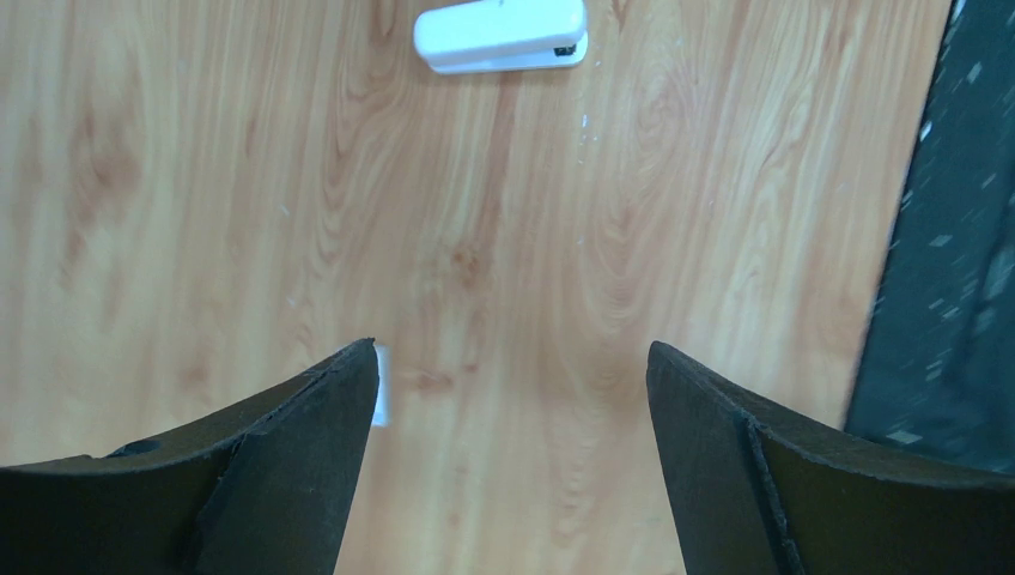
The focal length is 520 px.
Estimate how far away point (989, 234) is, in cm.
32.9
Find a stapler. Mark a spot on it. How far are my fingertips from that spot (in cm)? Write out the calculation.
Where the fingertips would meet: pixel (512, 353), depth ~ 14.9 cm
Stapler: pixel (487, 35), depth ~ 30.2 cm
Ahead = object depth - fingertip depth = 30.2 - 14.9 = 15.3 cm
Right of the fingertips ~ -1.6 cm
Down from the fingertips ~ -16.8 cm
Total distance = sqrt(ahead**2 + right**2 + down**2) = sqrt(15.3**2 + (-1.6)**2 + (-16.8)**2) = 22.8 cm
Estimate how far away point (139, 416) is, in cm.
39.1
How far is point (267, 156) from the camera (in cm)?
36.6
